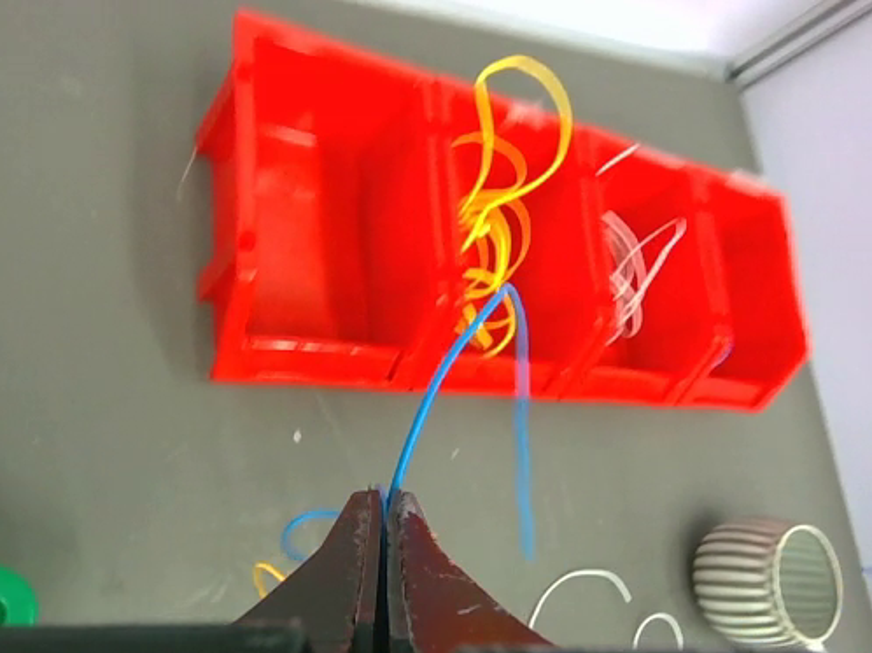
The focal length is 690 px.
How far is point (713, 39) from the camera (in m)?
0.700
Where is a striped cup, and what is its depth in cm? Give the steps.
Location: (766, 576)
Edges: (692, 575), (841, 590)
Size in pixels = √((841 − 692)² + (590 − 575)²) = 150 px
Physical size ≈ 11.5 cm
Distance = focal length × physical size / size in pixels = 690 × 11.5 / 150 = 52.9 cm
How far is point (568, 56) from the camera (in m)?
0.598
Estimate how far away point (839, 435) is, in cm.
72.4
